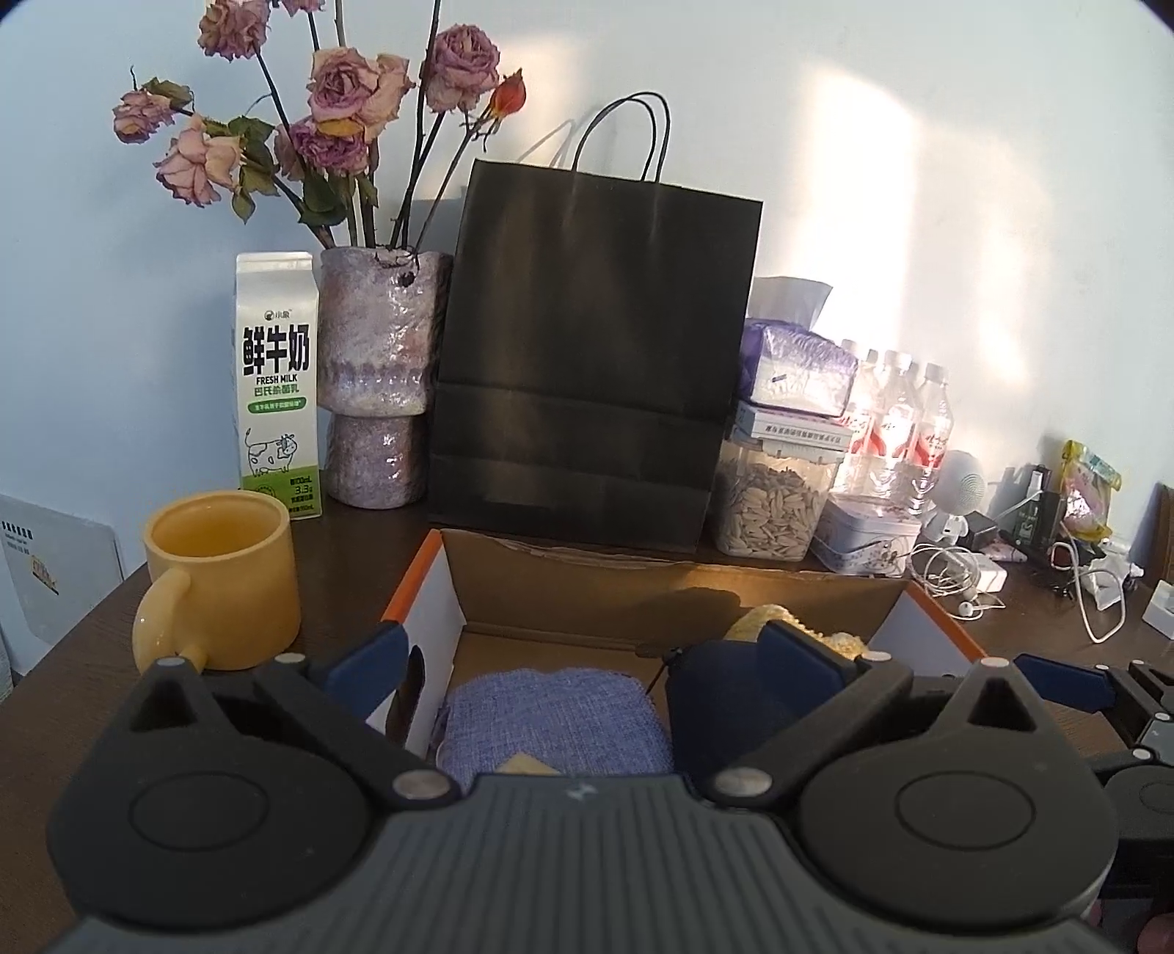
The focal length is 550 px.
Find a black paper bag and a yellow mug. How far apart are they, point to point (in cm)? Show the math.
Black paper bag: at (593, 323), depth: about 45.0 cm
Yellow mug: at (221, 604), depth: about 24.3 cm
Difference across the image: about 28.5 cm
Depth difference = 45.0 - 24.3 = 20.7 cm
Straight-line distance = sqrt(difference across the image^2 + depth difference^2) = sqrt(28.5^2 + 20.7^2) = 35.2 cm
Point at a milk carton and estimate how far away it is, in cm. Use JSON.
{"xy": [275, 282], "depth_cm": 37.6}
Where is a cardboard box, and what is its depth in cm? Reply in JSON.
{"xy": [478, 604], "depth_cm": 33.9}
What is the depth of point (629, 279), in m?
0.438
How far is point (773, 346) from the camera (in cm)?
42.7
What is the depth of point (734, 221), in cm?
40.9
